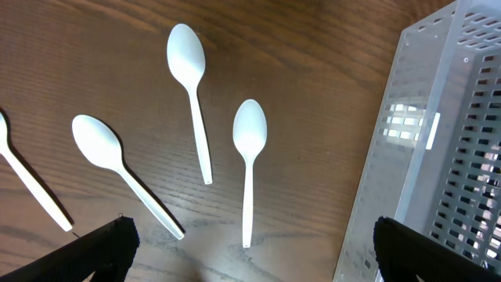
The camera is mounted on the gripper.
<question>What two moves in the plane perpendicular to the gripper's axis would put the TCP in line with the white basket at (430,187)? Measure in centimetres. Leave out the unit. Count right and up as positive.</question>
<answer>[22.5, -11.9]</answer>
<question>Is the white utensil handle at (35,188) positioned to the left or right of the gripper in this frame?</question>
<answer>left</answer>
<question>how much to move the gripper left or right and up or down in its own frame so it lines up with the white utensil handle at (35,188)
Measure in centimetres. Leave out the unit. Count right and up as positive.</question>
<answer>[-22.4, -8.6]</answer>
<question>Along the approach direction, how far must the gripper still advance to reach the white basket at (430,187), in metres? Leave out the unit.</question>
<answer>0.188</answer>
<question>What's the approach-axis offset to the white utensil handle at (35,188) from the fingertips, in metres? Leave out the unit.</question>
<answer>0.141</answer>
